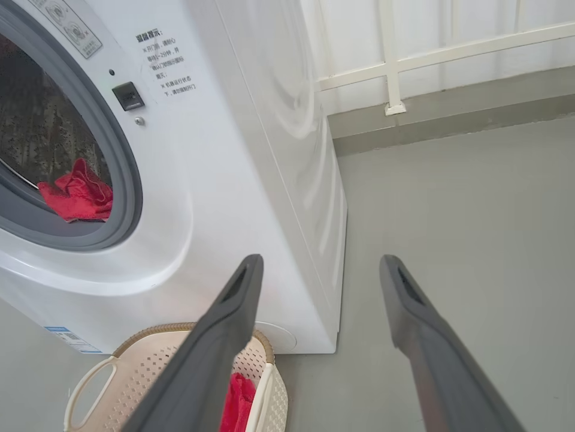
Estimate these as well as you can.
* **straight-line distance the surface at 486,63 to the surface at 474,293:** 95 centimeters
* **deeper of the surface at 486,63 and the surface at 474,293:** The surface at 486,63
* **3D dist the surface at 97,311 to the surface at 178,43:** 46 centimeters
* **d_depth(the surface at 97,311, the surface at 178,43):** 27 centimeters
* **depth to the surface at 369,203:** 79 centimeters
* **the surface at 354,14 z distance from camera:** 99 centimeters
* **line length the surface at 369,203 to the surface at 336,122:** 50 centimeters
